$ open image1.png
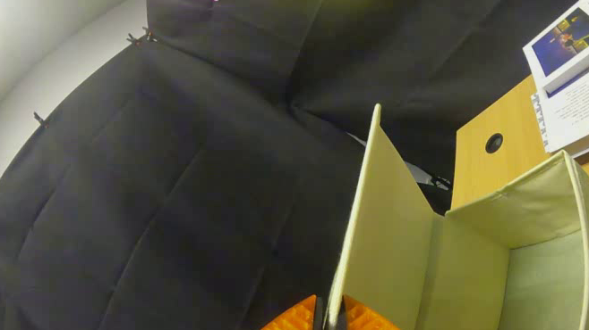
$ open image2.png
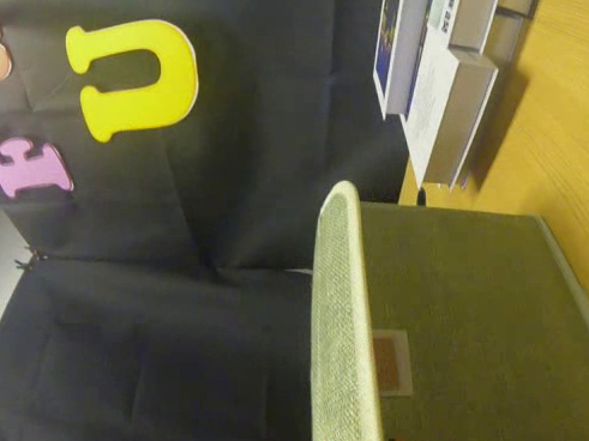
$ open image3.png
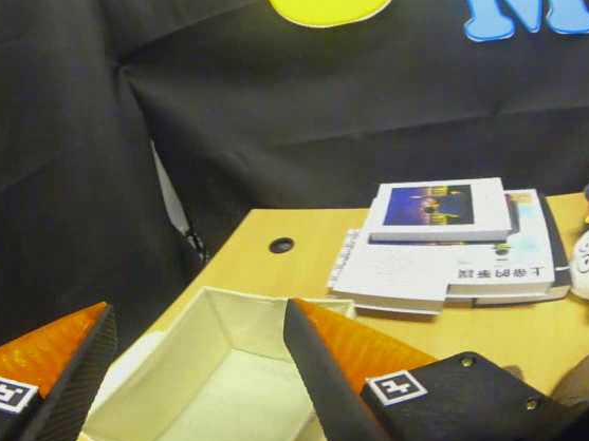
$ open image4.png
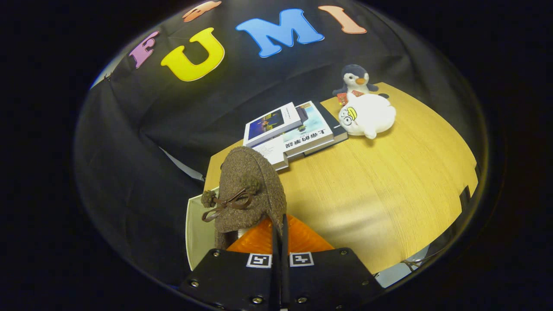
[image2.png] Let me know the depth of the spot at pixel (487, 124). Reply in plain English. The depth is 37.7 centimetres.
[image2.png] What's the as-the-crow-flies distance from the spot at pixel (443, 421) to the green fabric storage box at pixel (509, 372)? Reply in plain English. About 4.8 centimetres.
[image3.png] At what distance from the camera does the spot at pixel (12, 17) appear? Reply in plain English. Around 46.0 centimetres.
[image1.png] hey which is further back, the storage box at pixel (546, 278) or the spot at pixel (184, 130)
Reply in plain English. My answer is the spot at pixel (184, 130).
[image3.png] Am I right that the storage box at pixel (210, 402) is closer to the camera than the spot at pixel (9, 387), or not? no
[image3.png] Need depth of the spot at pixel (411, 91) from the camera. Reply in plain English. Looks like 65.8 centimetres.
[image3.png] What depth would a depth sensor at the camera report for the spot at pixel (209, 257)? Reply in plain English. The camera is 115.4 centimetres from the spot at pixel (209, 257).
